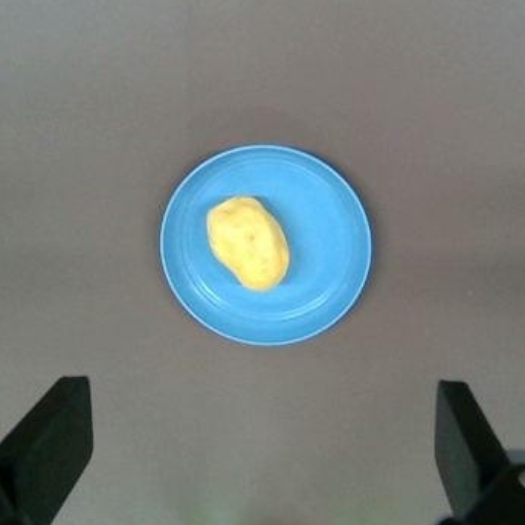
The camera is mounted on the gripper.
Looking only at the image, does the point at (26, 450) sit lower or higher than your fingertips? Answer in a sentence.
In the image, the point at (26, 450) appears lower than the fingertips.
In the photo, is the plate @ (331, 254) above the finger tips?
Yes.
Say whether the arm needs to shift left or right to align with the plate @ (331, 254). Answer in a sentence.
Pretty sure it's right.
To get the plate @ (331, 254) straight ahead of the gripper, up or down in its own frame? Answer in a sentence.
Go down.
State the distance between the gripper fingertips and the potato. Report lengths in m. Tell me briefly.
0.356 metres away.
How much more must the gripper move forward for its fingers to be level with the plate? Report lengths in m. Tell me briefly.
Something like 0.400 metres.
